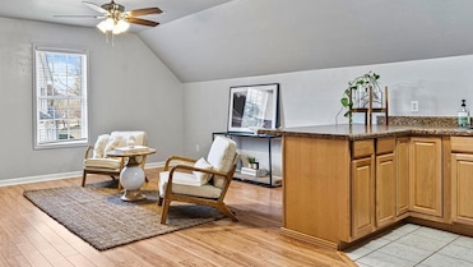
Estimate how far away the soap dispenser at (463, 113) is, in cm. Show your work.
Opposite edges: (463, 98), (463, 128)
Real size ≈ 29.6 cm
Size in the image = 128 − 98 = 30 px
Focal length ≈ 380 px
Distance = focal length × real size / size in the image = 380 × 29.6 / 30 = 374.9 cm
